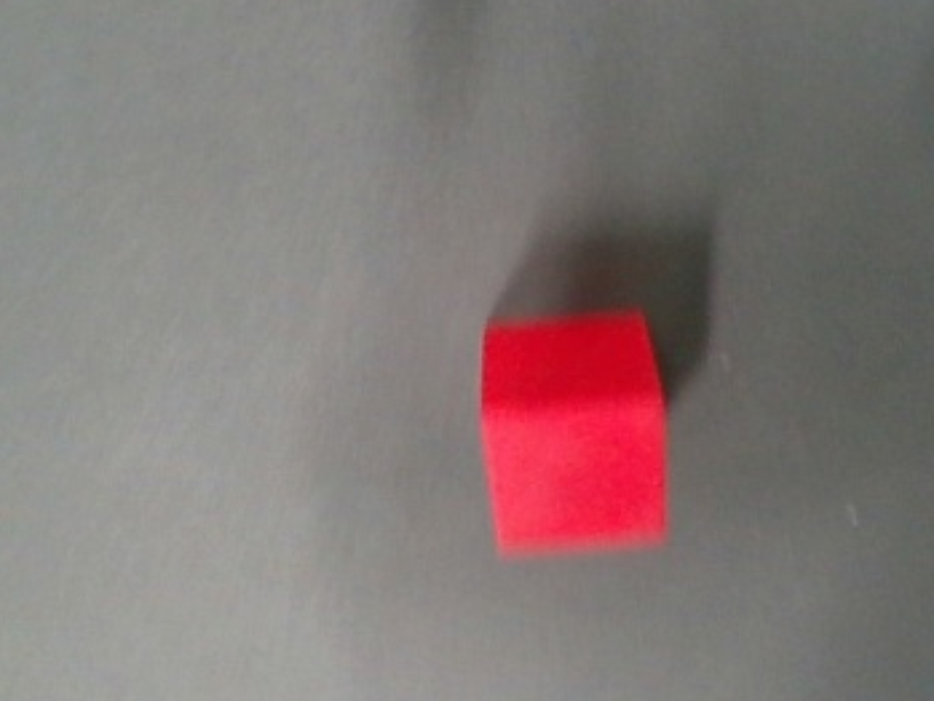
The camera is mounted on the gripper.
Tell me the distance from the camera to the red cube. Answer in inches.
7.6 inches from the camera.
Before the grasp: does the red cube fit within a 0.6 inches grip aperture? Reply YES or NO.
NO
